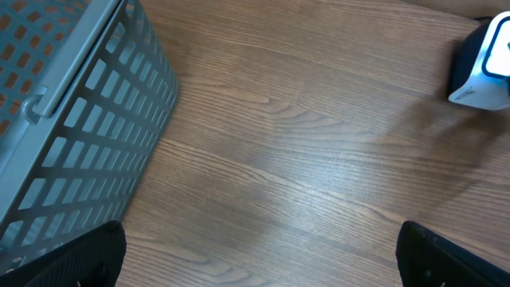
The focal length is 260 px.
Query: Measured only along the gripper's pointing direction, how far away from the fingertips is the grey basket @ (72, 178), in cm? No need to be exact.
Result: around 13 centimeters
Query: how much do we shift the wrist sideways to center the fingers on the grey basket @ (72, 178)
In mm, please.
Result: left by 174 millimeters
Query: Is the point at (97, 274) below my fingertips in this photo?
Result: yes
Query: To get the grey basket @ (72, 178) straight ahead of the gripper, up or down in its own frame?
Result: down
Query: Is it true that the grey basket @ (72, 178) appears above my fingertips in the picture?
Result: yes
